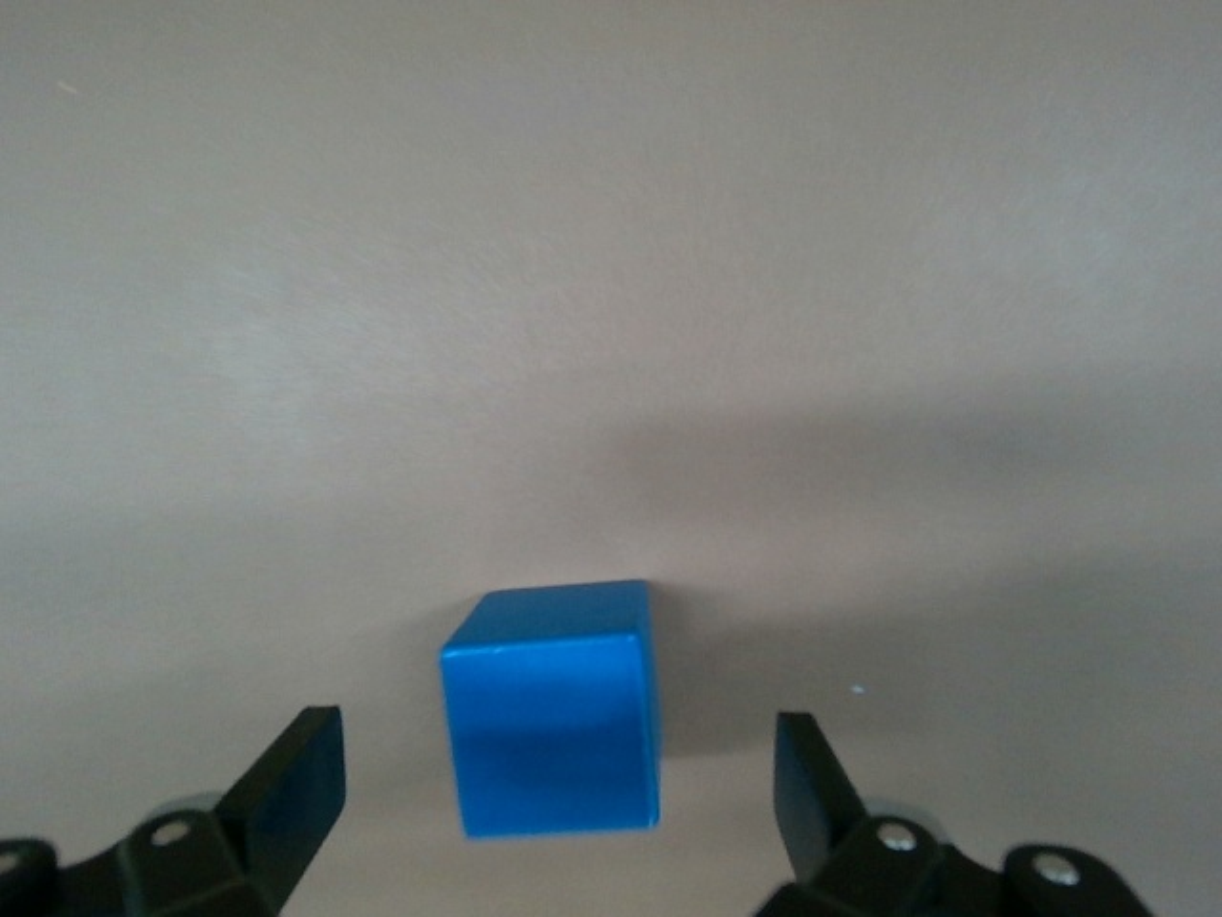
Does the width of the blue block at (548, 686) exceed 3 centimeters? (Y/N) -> Y
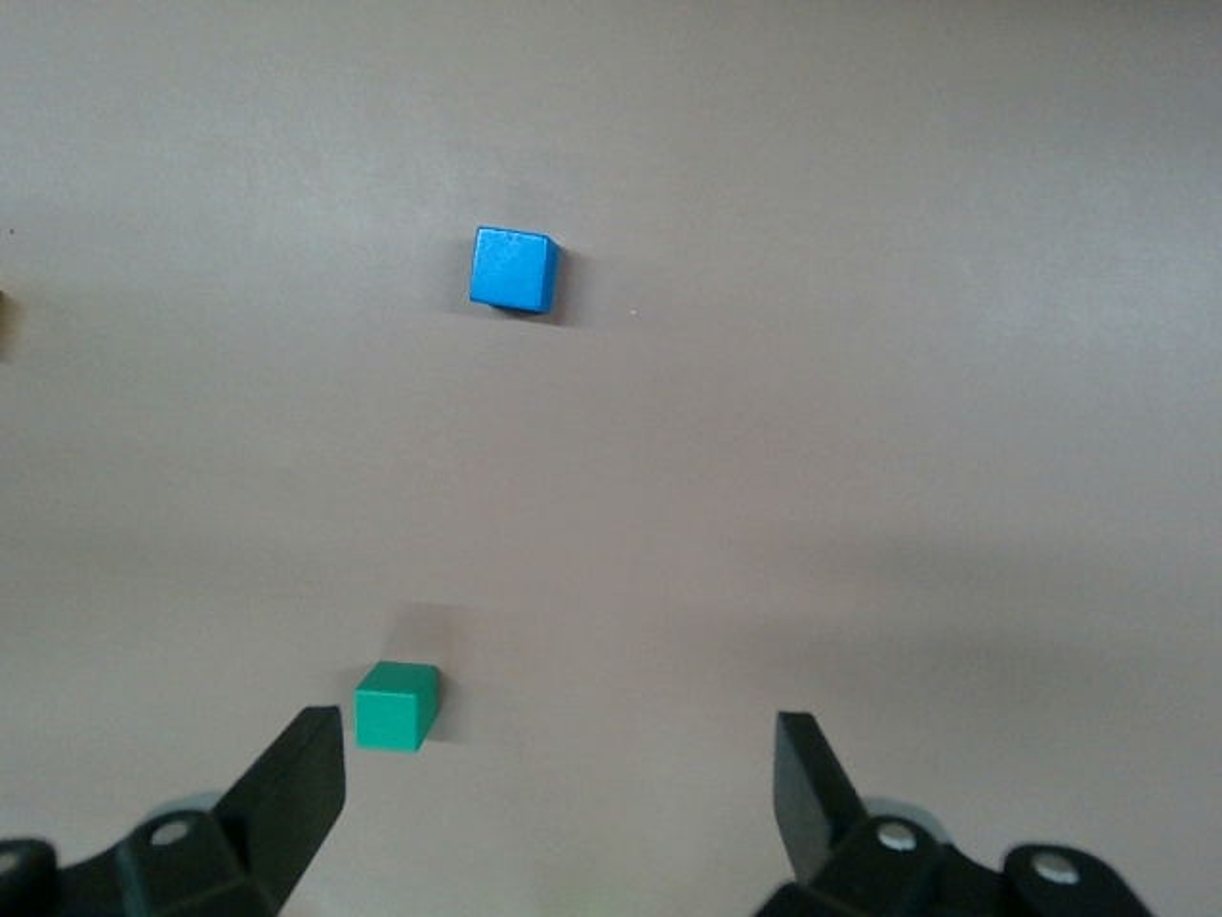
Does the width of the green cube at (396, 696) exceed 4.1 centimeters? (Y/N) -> Y
